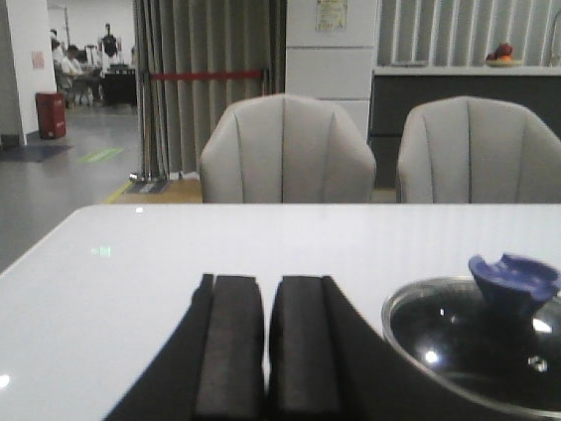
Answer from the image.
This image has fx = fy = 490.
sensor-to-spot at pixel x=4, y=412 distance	0.40 meters
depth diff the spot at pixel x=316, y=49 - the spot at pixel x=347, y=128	1.60 meters
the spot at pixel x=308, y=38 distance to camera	2.91 meters
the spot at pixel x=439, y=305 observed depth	0.39 meters
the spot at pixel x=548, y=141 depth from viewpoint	1.29 meters
